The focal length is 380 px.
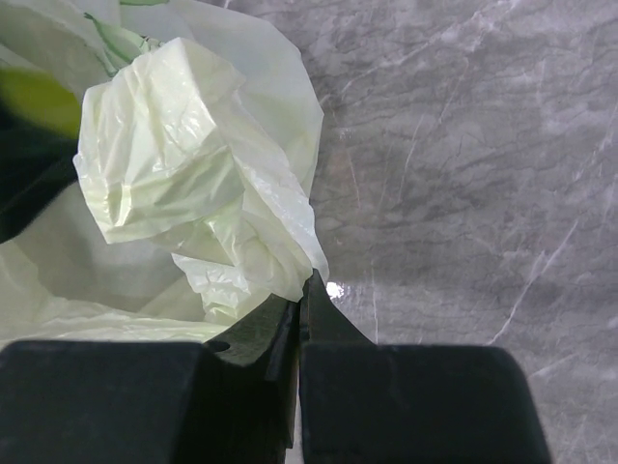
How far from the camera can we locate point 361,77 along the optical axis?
21.8 centimetres

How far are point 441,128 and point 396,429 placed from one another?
20.3 cm

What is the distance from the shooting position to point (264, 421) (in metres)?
0.061

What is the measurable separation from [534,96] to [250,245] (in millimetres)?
168

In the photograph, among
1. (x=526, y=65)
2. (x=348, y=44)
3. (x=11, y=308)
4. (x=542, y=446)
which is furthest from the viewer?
(x=11, y=308)

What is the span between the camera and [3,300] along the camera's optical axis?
9.76 inches

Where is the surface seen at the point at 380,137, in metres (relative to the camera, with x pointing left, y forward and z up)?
(-0.037, 0.218, 0.053)

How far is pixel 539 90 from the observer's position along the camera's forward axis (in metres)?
0.193

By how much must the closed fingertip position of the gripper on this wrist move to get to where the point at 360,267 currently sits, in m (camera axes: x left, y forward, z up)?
(-0.032, 0.080, -0.004)

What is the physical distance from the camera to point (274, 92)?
0.679 feet

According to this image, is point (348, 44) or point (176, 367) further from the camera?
point (348, 44)

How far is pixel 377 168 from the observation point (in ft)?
0.724

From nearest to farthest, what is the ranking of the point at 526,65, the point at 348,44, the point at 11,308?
the point at 526,65 < the point at 348,44 < the point at 11,308

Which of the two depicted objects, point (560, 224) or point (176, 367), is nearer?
point (176, 367)

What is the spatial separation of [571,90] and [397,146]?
9.0 centimetres

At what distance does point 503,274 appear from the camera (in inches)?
8.15

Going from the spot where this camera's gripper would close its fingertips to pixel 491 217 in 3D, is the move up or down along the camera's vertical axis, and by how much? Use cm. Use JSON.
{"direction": "up", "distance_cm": 2.5}

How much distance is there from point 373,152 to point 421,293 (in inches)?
3.41

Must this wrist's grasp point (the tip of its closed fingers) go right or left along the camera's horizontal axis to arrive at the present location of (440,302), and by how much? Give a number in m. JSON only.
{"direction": "right", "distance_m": 0.077}

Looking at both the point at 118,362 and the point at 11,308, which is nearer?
the point at 118,362

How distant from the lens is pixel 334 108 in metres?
0.224

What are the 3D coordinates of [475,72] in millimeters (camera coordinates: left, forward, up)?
(-85, 201, 84)

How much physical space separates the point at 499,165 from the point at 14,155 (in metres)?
0.237

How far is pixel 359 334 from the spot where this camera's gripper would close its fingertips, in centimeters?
6.8

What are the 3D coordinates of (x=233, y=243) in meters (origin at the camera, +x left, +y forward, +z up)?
(0.028, 0.126, -0.004)

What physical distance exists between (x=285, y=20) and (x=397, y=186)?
0.395 feet

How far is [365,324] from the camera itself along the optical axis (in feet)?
0.760
